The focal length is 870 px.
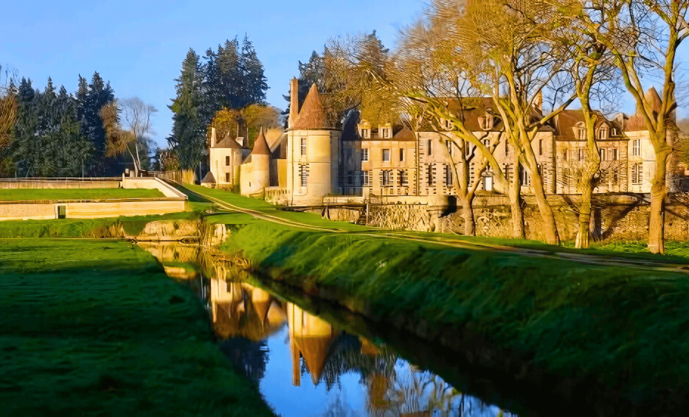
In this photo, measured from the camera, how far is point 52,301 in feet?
60.1

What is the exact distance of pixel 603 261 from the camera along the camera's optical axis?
2095 centimetres

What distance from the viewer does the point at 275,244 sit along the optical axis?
125 feet

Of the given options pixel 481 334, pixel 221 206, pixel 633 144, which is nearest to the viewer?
pixel 481 334

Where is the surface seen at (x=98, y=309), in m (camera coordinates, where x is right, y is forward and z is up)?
(-4.96, 17.45, -2.04)

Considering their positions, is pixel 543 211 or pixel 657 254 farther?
pixel 543 211

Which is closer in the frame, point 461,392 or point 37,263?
point 461,392

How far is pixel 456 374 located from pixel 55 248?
25558 millimetres

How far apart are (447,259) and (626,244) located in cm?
3236

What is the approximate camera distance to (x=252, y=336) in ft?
70.2

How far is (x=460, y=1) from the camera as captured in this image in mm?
38125

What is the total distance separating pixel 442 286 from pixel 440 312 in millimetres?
1411

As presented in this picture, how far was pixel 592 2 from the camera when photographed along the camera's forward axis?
30531 millimetres

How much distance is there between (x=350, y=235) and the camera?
112ft

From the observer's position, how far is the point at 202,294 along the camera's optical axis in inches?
1119

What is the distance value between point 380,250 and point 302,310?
146 inches

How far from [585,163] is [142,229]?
2637 cm

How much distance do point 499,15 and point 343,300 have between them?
14.3 m

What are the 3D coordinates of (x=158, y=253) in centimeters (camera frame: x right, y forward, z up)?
(-933, 4356, -226)

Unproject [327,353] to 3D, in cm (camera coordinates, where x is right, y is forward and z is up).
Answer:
(-38, 1944, -326)

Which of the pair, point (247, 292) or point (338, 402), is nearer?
point (338, 402)

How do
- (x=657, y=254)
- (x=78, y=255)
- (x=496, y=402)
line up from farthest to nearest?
1. (x=78, y=255)
2. (x=657, y=254)
3. (x=496, y=402)

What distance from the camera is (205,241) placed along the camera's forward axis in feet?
162
